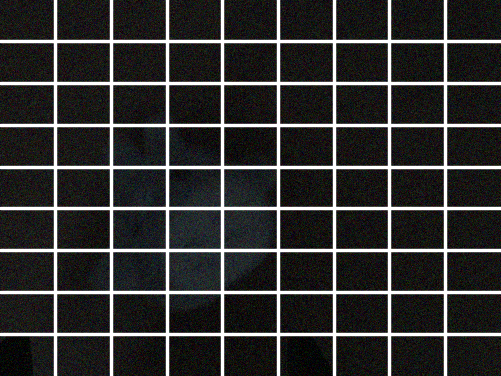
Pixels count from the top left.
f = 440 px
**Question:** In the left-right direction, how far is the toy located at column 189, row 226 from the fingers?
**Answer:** 0.011 m right

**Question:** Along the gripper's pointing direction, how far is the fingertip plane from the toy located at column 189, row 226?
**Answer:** 0.041 m

